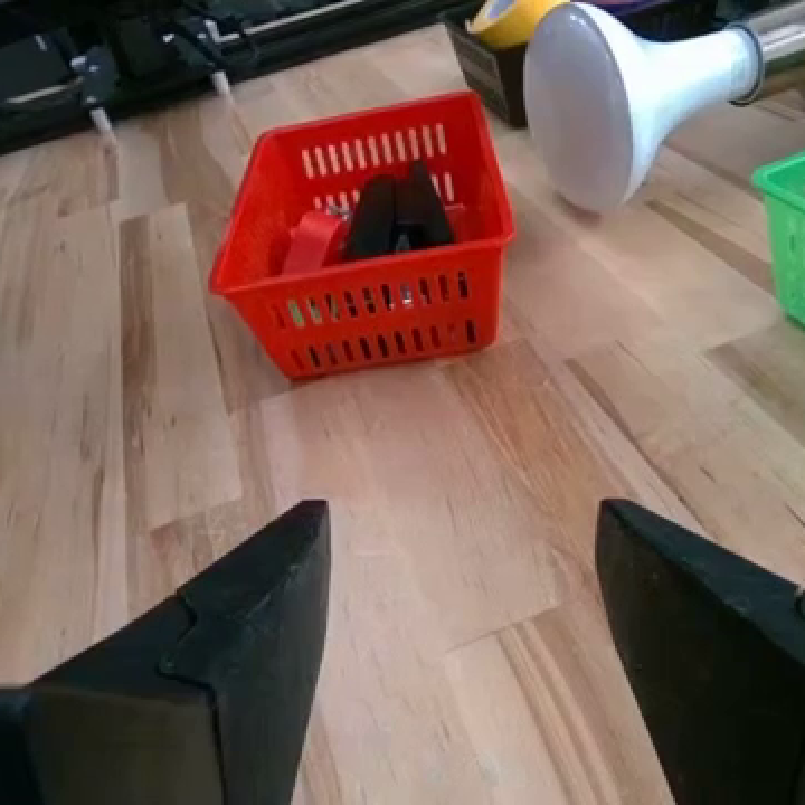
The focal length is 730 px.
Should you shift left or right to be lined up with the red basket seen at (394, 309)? Left.
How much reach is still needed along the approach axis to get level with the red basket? Approximately 18.2 cm.
